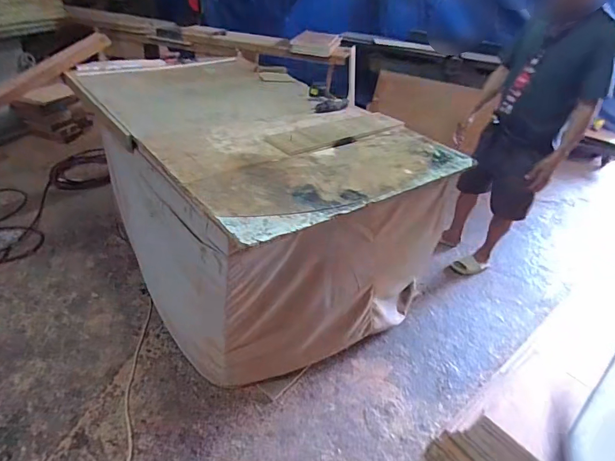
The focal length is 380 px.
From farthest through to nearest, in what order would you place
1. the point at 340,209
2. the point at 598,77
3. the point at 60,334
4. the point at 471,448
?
the point at 598,77
the point at 60,334
the point at 471,448
the point at 340,209

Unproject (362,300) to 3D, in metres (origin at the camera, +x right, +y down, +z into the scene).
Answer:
(0.214, 0.279, 1.534)

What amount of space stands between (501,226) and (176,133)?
71.52 inches

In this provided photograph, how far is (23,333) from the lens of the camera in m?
1.497

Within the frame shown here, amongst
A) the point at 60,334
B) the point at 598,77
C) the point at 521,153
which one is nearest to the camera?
the point at 60,334

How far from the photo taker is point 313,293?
1.398 m

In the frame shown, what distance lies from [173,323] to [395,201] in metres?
1.043

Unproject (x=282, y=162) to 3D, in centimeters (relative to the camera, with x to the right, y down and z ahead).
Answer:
(-9.4, -25.3, 139.0)

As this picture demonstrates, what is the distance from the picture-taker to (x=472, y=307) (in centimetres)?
205.6

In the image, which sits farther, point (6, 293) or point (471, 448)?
point (6, 293)

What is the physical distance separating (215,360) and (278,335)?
24.7 centimetres

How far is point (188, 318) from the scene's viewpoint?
4.755ft

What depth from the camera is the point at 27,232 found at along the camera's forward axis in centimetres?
200.7

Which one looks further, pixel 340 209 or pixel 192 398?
pixel 192 398

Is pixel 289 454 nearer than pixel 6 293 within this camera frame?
Yes

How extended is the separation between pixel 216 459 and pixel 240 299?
22.02 inches

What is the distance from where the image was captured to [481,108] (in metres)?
2.069

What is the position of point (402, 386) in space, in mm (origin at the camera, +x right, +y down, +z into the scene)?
(386, 640, 1590)

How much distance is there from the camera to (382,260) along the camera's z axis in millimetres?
1568

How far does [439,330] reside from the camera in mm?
1882

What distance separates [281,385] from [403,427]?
0.480 metres

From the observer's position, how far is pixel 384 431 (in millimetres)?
1426

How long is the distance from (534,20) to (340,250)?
133.3 cm
